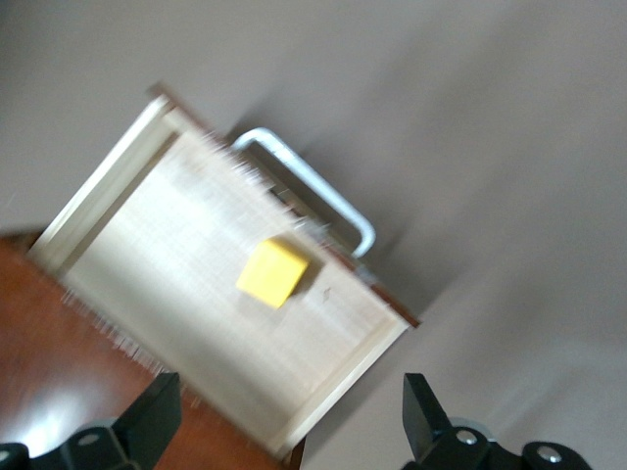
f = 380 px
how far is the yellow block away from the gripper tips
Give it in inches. Looks like 8.7 inches.
